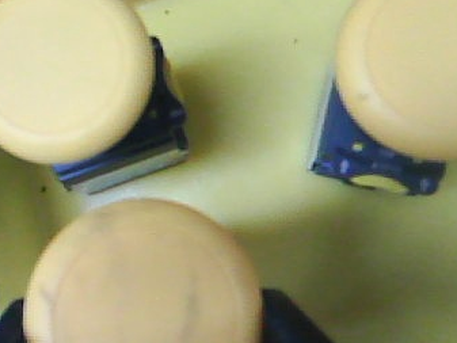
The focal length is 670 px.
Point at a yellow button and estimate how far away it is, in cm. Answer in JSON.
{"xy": [143, 309], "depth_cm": 9.7}
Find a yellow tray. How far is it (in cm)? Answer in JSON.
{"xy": [448, 289], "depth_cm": 18.7}
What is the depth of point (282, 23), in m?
0.204
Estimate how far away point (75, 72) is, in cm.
12.9
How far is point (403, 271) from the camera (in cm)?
18.9
